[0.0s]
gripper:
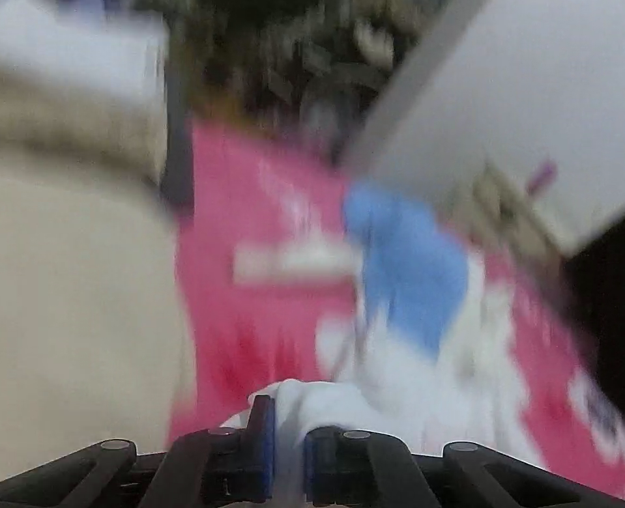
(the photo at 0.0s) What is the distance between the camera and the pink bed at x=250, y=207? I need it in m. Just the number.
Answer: 0.68
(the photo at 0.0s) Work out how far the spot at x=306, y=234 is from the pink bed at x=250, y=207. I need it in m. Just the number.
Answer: 0.09
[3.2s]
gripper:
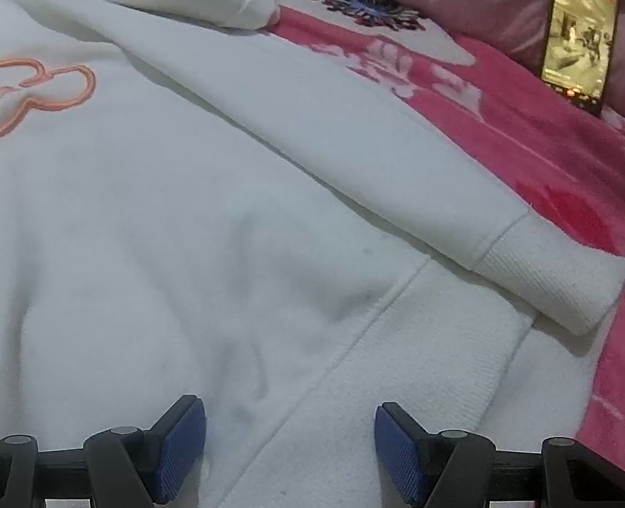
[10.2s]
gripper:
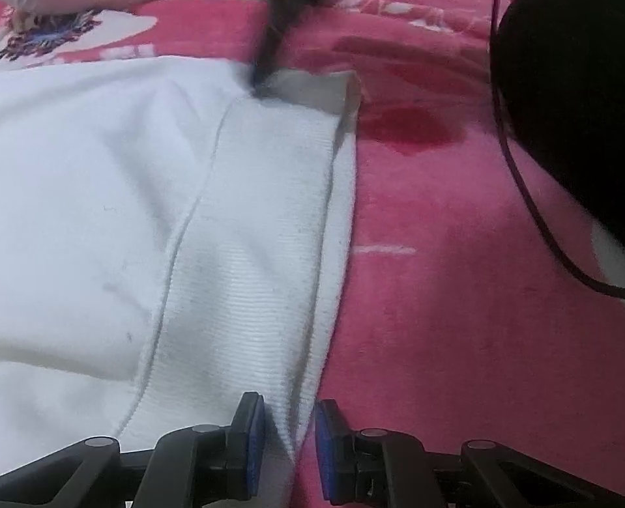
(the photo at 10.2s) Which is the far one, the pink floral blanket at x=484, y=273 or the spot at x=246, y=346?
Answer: pink floral blanket at x=484, y=273
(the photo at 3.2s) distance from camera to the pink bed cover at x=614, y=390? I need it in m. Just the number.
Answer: 0.21
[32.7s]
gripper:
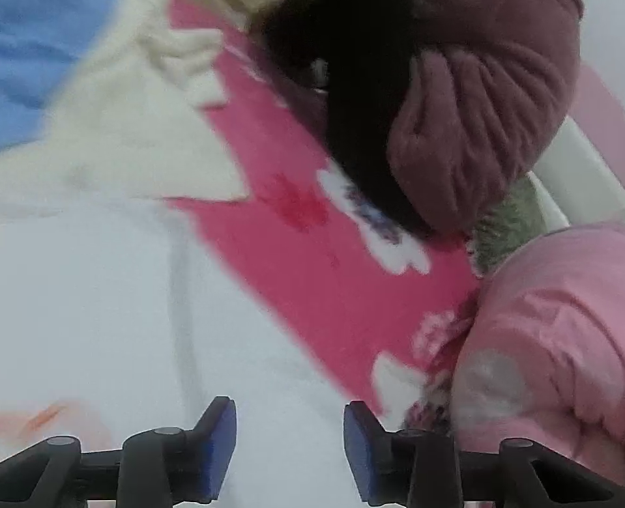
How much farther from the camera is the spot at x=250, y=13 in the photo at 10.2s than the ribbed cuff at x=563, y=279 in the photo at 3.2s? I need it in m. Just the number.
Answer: 0.18
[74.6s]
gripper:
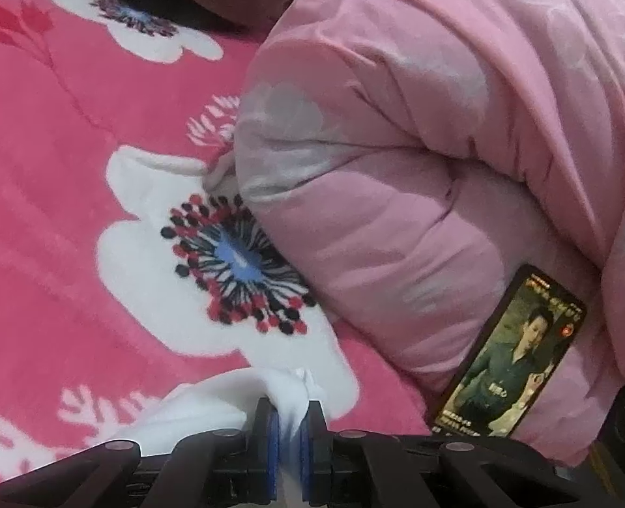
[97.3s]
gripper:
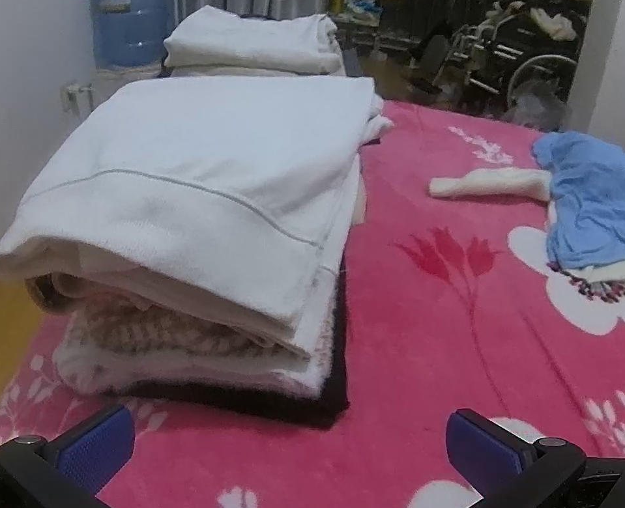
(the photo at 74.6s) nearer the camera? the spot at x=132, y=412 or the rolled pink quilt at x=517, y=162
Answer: spot at x=132, y=412
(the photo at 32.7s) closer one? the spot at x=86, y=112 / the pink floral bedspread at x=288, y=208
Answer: spot at x=86, y=112
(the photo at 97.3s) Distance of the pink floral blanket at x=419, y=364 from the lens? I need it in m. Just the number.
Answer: 0.38
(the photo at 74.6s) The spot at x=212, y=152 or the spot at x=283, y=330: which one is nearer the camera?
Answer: spot at x=283, y=330
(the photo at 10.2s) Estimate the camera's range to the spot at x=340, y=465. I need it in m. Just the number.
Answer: 0.10
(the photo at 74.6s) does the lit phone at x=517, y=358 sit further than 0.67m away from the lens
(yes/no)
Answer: no
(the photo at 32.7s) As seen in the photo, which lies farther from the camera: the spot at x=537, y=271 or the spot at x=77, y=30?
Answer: spot at x=537, y=271
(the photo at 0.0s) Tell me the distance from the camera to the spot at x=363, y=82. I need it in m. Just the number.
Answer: 2.16
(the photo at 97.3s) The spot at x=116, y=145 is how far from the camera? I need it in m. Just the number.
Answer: 0.29
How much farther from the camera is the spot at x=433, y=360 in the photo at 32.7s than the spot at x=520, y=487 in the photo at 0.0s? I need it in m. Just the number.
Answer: 0.54
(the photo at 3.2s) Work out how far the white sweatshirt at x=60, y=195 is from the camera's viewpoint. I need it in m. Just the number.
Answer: 0.20
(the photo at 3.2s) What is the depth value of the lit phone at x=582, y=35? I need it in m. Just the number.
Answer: 0.40
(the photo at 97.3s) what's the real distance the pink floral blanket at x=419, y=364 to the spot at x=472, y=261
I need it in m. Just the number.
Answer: 0.17
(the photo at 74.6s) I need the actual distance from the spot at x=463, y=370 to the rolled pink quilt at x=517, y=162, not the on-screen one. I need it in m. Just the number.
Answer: 0.15
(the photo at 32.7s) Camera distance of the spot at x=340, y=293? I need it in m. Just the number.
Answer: 0.55
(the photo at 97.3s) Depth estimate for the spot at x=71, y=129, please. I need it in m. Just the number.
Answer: 1.37
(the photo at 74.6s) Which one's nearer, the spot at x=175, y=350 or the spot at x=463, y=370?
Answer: spot at x=175, y=350
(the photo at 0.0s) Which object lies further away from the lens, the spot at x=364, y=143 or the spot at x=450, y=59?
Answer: spot at x=364, y=143
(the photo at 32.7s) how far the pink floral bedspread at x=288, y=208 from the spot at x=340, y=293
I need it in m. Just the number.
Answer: 0.12
